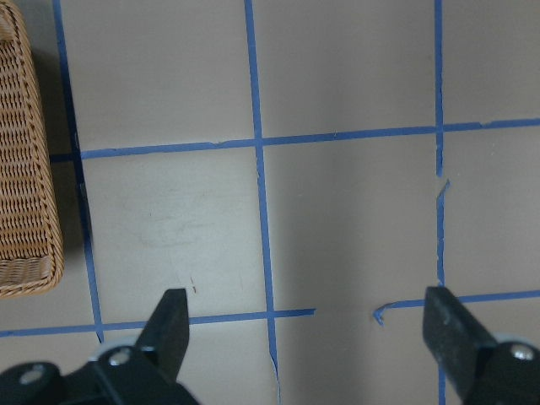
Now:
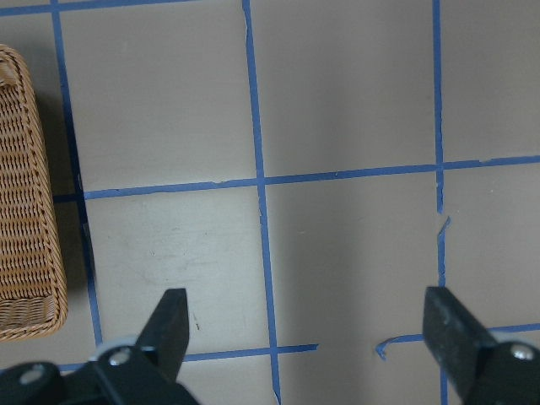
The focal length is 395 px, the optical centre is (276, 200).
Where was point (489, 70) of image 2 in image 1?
[491, 30]
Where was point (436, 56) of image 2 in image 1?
[437, 15]
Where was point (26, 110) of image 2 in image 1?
[22, 63]
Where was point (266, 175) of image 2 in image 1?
[264, 135]
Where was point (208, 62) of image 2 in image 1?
[206, 19]
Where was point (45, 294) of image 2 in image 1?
[41, 255]
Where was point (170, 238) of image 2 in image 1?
[167, 199]
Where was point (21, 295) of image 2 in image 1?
[17, 255]
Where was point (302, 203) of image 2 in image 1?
[300, 165]
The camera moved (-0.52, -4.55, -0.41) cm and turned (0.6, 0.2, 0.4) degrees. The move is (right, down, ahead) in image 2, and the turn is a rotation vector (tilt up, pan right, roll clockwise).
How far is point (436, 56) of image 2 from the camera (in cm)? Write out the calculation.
In image 1: (437, 15)
Lens distortion: small
Without the rotation = (437, 15) rotated by (-0.6, -0.2, -0.4) degrees = (433, 19)
Disparity in y = 19 - 56 = -37 px
Pixels from centre = 19 - 200 = -181 px
Depth = (focal length * move down - pixels from centre * move ahead) / disparity = (395 * (-4.55) - (-181) * (-0.41)) / (-37) = (-1797.25 - 74.21) / (-37) = -1871.46 / (-37) = 50.6 cm
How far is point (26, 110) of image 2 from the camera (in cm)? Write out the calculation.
In image 1: (22, 63)
Lens distortion: small
Without the rotation = (22, 63) rotated by (-0.6, -0.2, -0.4) degrees = (20, 69)
Disparity in y = 69 - 110 = -41 px
Pixels from centre = 69 - 200 = -131 px
Depth = (focal length * move down - pixels from centre * move ahead) / disparity = (395 * (-4.55) - (-131) * (-0.41)) / (-41) = (-1797.25 - 53.71) / (-41) = -1850.96 / (-41) = 45.1 cm
